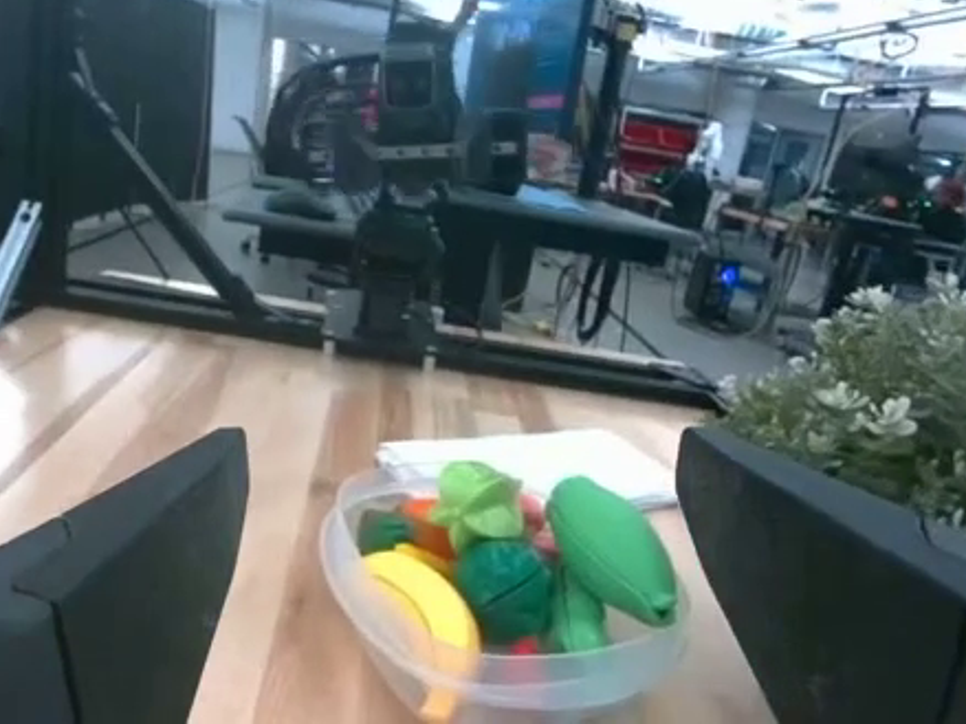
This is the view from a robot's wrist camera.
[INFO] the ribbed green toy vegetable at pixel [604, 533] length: 0.08 meters.
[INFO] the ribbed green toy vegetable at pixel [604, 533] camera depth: 0.36 meters.
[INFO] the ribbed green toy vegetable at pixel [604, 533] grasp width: 0.05 meters.
